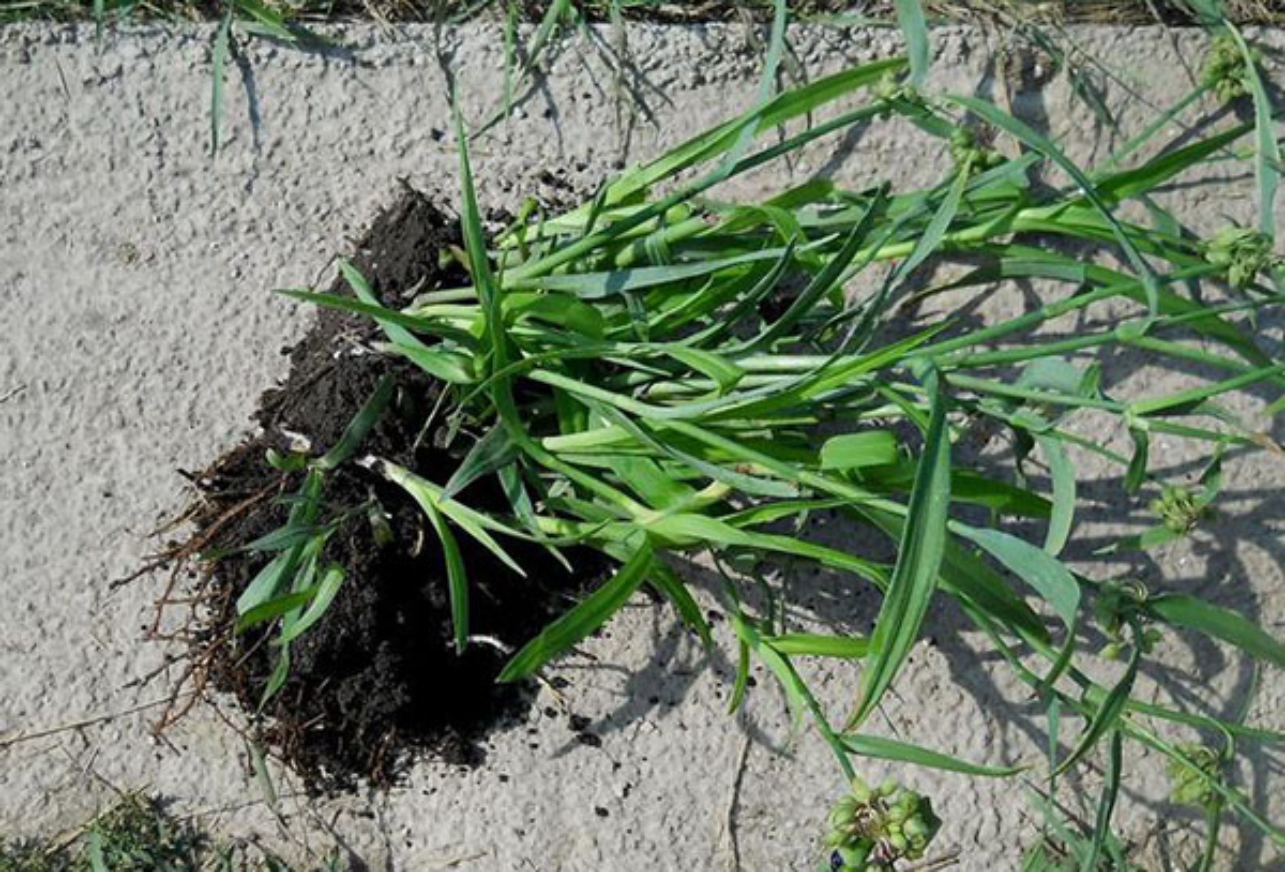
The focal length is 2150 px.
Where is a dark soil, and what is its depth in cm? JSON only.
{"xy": [390, 583], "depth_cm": 98.9}
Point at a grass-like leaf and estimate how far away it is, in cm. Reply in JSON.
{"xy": [911, 560], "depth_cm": 77.0}
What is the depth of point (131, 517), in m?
1.043
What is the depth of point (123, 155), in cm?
104.6
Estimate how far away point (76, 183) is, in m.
1.046
